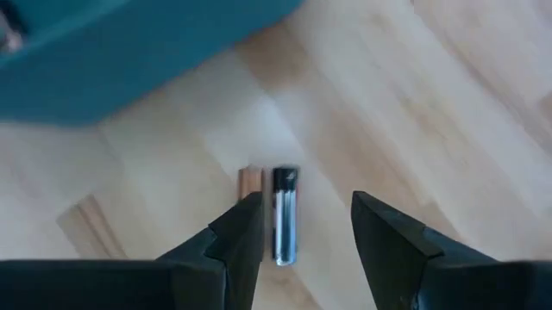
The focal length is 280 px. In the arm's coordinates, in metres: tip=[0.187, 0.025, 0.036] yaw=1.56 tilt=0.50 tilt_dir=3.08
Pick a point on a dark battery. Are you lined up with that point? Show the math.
Dark battery: at (285, 216)
Going straight down, the gripper lands at: (295, 203)
Gap right in the picture ≈ -0.006 m
Gap up in the picture ≈ -0.007 m
Picture right, in the arm's axes = (cos(yaw), sin(yaw)) = (cos(1.56), sin(1.56)) = (0.011, 1.000)
Picture up, in the arm's axes = (-sin(yaw), cos(yaw)) = (-1.000, 0.011)
Move = gap right × picture right + gap up × picture up = -0.006 × (0.011, 1.000) + (-0.007) × (-1.000, 0.011) = (0.007, -0.006) m
New position = tip + move = (0.187, 0.025) + (0.007, -0.006) = (0.194, 0.019) m
Distance to move = √(0.007² + (-0.006)²) = 0.009 m
Lined up (within 0.02 m)? 0.009 < 0.02, so yes
